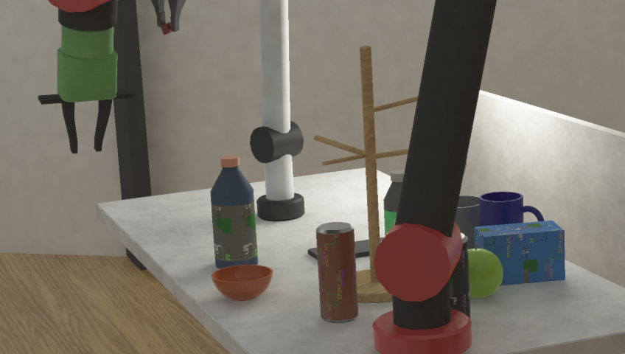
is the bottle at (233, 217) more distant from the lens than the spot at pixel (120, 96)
Yes.
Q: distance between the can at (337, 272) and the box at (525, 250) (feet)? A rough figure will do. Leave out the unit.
1
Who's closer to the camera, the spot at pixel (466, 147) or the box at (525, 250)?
spot at pixel (466, 147)
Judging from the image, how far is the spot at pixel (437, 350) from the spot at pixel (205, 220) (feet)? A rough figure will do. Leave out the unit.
3
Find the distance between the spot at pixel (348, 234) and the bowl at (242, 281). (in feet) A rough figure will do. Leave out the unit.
1
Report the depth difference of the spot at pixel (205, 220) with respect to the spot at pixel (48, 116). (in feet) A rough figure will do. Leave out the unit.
-9
